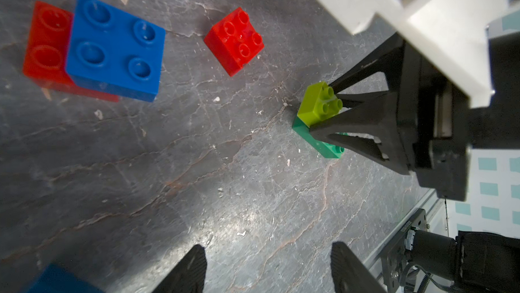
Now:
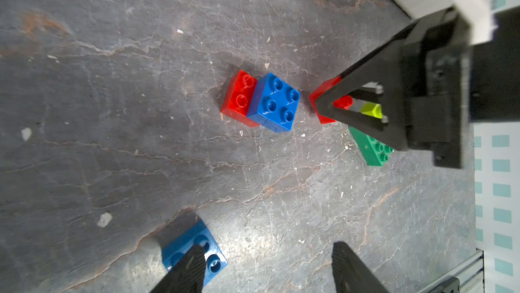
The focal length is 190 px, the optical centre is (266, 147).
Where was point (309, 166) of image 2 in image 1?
[235, 138]
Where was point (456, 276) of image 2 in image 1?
[422, 206]
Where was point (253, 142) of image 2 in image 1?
[128, 124]
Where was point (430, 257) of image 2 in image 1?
[397, 197]
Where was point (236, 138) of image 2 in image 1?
[89, 123]
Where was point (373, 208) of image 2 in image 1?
[331, 167]
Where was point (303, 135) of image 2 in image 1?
[217, 99]
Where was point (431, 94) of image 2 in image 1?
moved
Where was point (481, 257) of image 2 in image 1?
hidden
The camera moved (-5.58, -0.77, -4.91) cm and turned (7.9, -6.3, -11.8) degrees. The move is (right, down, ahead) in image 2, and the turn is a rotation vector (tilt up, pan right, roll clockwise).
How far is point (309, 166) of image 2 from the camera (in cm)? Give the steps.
In image 1: (235, 138)
Lens distortion: small
Without the rotation = (235, 138) rotated by (-7.9, 6.3, 11.8) degrees = (256, 160)
Parallax in x = 256 − 309 = -53 px
Pixels from centre = 256 − 266 = -10 px
Depth = (focal length × move right − pixels from centre × move ahead) ÷ parallax = (190 × (-5.58) − (-10) × (-4.91)) ÷ (-53) = (-1060.2 − 49.1) ÷ (-53) = -1109.3 ÷ (-53) = 20.9 cm
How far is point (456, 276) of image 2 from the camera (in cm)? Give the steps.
In image 1: (422, 206)
Lens distortion: small, but non-square pixels can throw off triangulation
Depth by eye ≈ 41.7 cm
